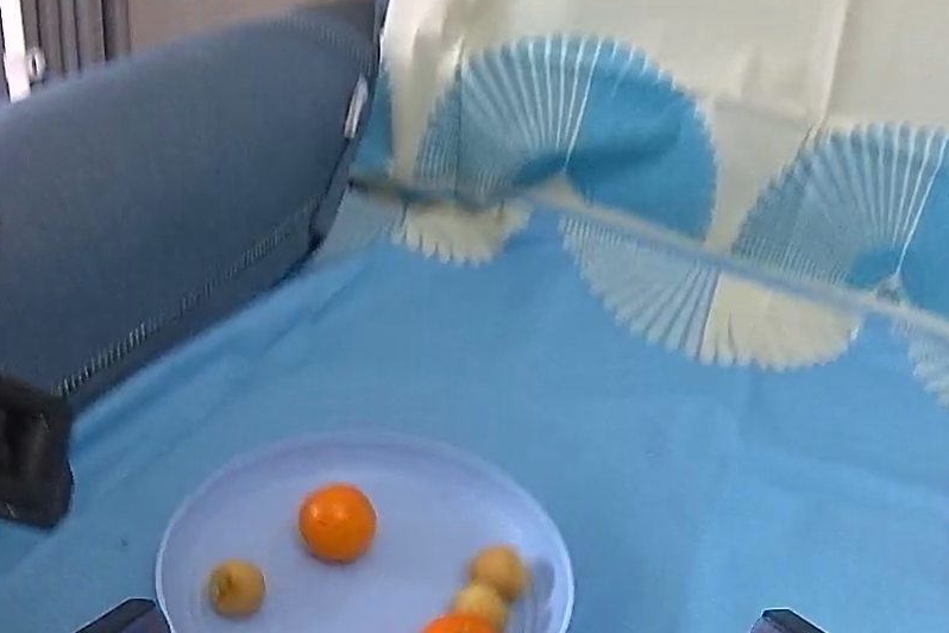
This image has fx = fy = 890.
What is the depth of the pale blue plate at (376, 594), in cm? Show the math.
True span ~ 19.5 cm
Edges: (155, 588), (574, 588)
Span in pixels = 574 - 155 = 419 px
Depth = focal length * true span / span in pixels = 890 * 19.5 / 419 = 41.4 cm
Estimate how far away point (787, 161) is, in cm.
67.5
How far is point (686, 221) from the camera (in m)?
0.72
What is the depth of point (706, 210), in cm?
71.4
